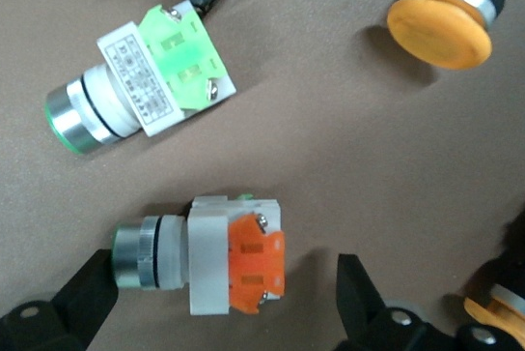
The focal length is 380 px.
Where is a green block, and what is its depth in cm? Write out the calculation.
Position in the image: (180, 57)
Edge pixels: (159, 6), (210, 104)
Size in pixels = sqrt((210 - 159)^2 + (104 - 6)^2) = 110 px
Real size ≈ 3.6 cm
Depth = focal length * real size / size in pixels = 380 * 3.6 / 110 = 12.4 cm
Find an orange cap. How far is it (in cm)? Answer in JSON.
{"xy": [455, 9], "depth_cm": 12.4}
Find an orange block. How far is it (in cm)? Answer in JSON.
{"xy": [200, 256], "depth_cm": 13.0}
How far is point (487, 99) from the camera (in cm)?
16.1
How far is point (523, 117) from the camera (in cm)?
16.3
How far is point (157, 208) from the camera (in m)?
0.157
